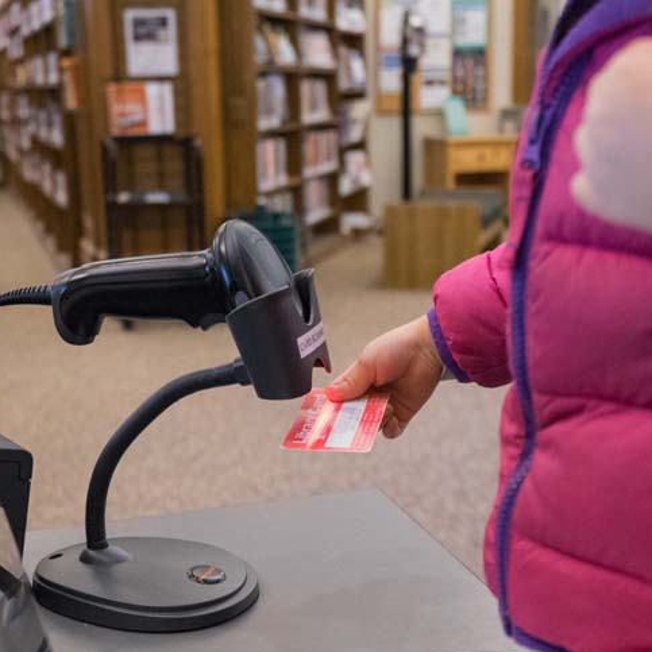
viewer distance to the barcode scanner seen at (x=261, y=366)	119 centimeters
